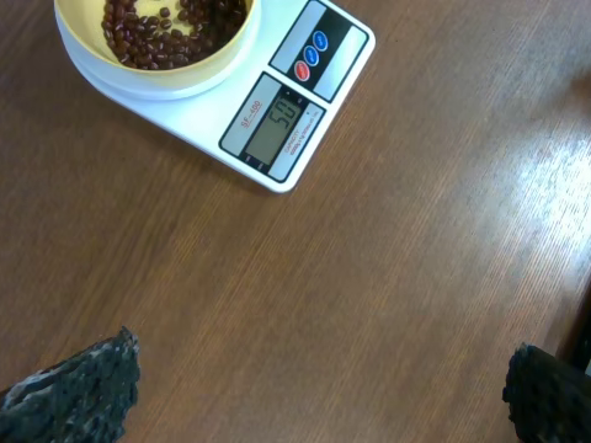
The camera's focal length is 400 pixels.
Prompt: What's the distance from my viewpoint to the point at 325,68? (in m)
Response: Around 0.309 m.

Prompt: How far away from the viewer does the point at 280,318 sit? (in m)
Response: I'd estimate 0.302 m.

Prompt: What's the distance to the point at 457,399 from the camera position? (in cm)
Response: The camera is 29.5 cm from the point at 457,399.

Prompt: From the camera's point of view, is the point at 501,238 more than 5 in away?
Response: Yes

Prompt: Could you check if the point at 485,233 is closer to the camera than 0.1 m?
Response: No

